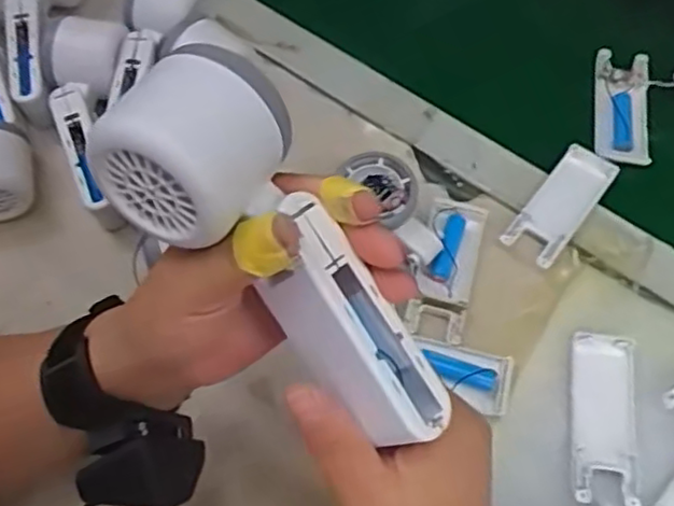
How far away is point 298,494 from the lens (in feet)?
1.387

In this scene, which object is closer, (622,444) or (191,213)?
(191,213)

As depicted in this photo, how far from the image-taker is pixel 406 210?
0.458 metres

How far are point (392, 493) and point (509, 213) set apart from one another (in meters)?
0.281

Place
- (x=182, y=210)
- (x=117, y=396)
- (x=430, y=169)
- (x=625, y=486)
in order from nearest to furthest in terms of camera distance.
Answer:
(x=182, y=210)
(x=117, y=396)
(x=625, y=486)
(x=430, y=169)

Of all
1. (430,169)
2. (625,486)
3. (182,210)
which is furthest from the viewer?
(430,169)

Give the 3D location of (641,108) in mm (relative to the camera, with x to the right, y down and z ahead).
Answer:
(238, -113, 543)

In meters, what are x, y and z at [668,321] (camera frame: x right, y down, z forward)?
(0.223, 0.046, 0.467)

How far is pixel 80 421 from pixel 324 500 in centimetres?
16.4

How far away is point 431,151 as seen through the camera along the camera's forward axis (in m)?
0.527

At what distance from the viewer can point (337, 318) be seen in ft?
0.826

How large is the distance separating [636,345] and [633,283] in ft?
0.159

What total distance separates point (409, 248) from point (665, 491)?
0.215 meters

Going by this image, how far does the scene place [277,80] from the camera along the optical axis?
1.765 feet

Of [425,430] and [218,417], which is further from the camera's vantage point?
[218,417]

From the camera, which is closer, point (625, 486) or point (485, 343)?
point (625, 486)

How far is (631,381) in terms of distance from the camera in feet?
1.460

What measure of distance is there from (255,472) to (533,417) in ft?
0.584

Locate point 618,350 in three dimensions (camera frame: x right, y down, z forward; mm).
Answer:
(183, 63, 451)

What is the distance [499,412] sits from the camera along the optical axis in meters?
0.438

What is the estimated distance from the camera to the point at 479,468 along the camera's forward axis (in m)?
0.280

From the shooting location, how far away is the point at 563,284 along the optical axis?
0.478m

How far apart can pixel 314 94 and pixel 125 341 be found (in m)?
0.310
